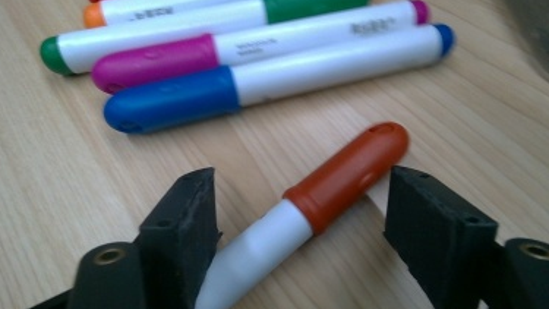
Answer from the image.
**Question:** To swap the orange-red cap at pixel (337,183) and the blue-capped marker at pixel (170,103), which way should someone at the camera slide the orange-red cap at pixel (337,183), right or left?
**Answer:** left

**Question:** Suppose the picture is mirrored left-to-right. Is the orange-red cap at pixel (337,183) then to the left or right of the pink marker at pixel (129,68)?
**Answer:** left

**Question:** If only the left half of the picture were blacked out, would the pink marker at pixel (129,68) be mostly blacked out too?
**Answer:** yes

